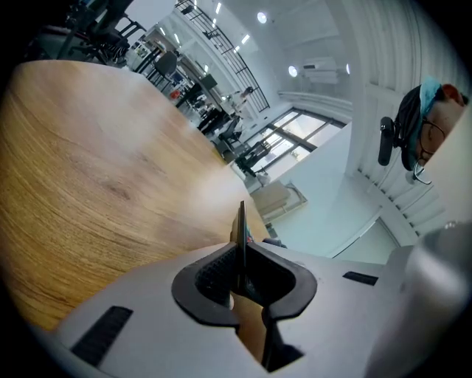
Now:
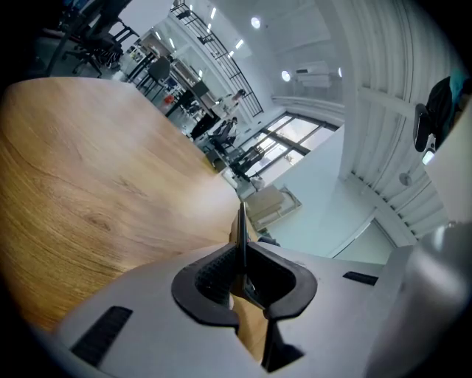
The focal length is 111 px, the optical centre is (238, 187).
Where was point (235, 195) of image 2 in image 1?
[244, 187]
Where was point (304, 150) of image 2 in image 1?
[310, 147]
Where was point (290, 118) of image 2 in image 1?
[296, 114]
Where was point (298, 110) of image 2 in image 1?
[305, 106]
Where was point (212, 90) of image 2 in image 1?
[218, 85]
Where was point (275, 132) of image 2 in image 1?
[281, 128]
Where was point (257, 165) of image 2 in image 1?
[262, 160]
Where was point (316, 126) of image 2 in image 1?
[323, 123]
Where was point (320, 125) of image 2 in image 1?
[327, 122]
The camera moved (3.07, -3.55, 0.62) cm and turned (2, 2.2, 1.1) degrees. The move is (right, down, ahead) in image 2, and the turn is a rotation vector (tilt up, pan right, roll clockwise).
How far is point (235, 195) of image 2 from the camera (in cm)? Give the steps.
In image 1: (244, 187)
Lens distortion: small
Corrected for the turn = (244, 187) rotated by (-2, -2.2, -1.1) degrees = (240, 191)
Shift in x = 240 - 235 = 5 px, too small to triangulate
Depth ≈ 80.5 cm
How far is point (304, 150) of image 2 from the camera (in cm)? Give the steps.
In image 1: (310, 147)
Lens distortion: too large to triangulate
Depth ≈ 332.1 cm
